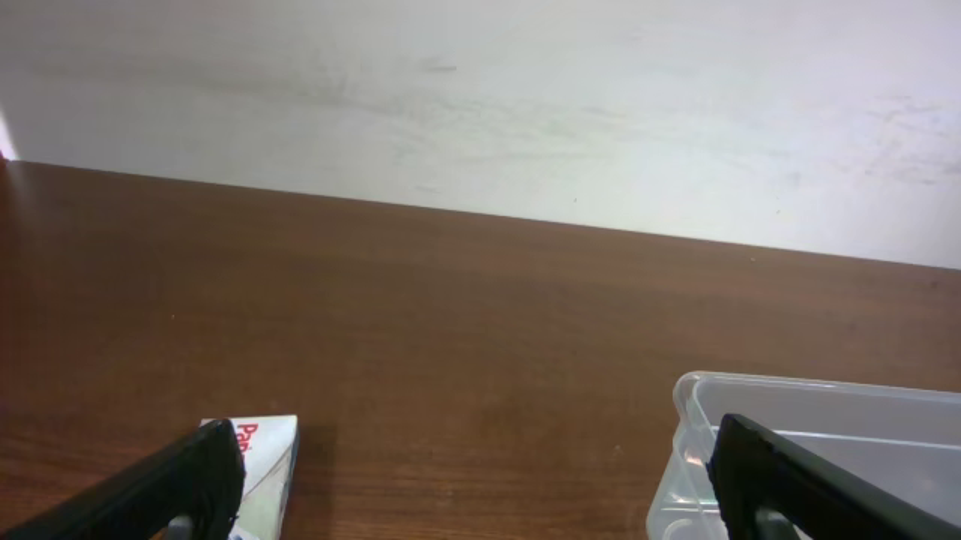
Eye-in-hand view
Is the gap between the fingertips and the container seen at column 879, row 428 smaller than 20 in?
[a] No [b] Yes
Answer: [b]
